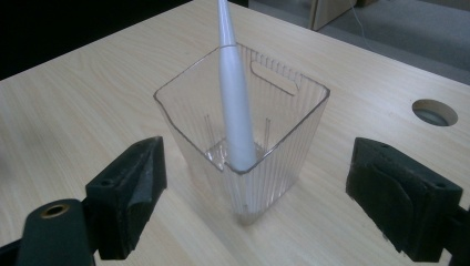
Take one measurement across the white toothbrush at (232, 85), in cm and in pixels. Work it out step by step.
Actual size ≈ 2.1 cm
Opposite edges: (220, 87), (244, 84)
Apparent size = √((244 − 220)² + (87 − 84)²) = 24 px
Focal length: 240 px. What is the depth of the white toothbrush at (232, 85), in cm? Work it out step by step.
Depth = focal length × actual size / apparent size = 240 × 2.1 / 24 = 21.0 cm
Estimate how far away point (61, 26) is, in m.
0.514
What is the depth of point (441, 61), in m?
1.381
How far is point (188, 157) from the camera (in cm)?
23.2
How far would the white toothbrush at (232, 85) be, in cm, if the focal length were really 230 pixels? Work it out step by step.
Depth = focal length × actual size / apparent size = 230 × 2.1 / 24 = 20.1 cm
